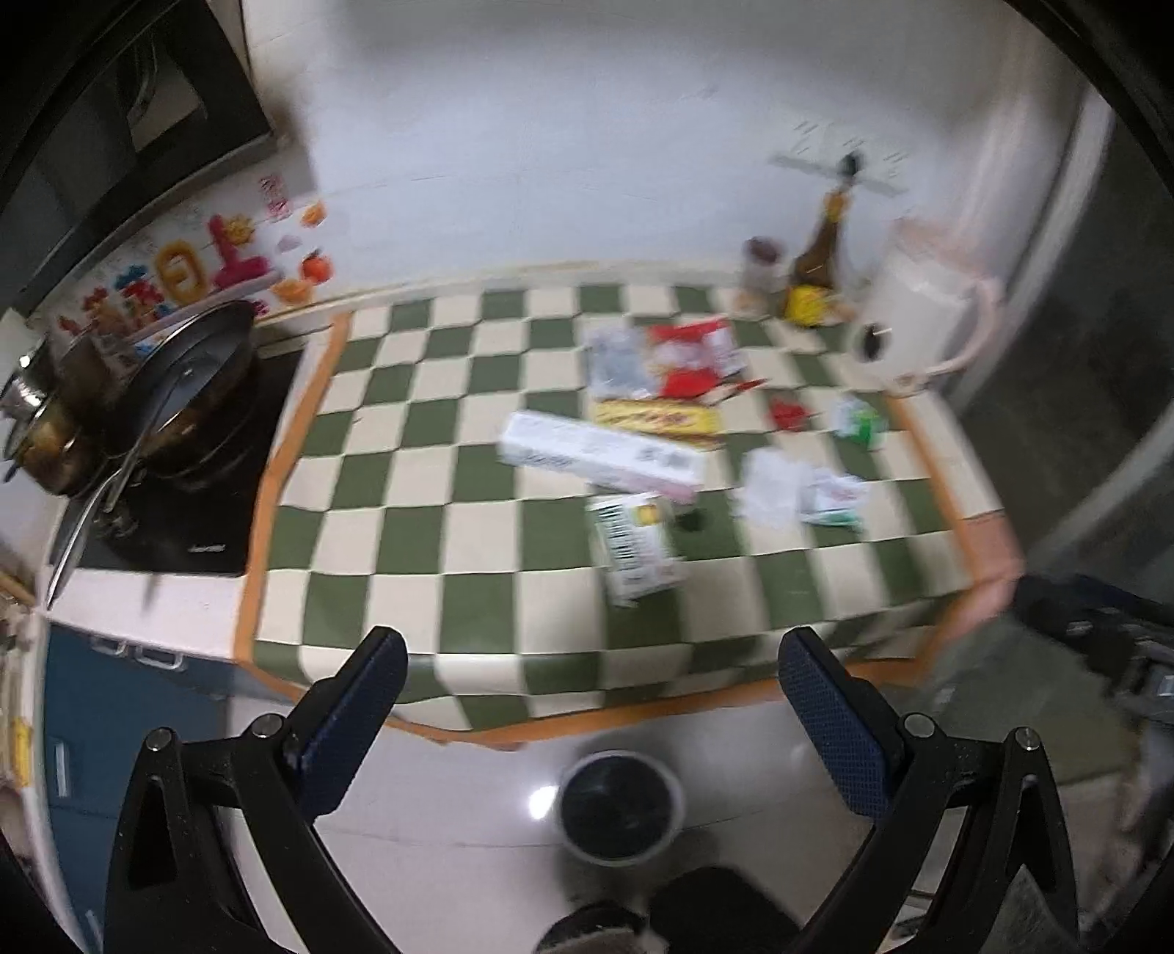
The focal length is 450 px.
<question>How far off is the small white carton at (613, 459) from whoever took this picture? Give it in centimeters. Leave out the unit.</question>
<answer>45.8</answer>
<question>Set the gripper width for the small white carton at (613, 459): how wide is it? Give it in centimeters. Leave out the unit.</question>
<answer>6.0</answer>
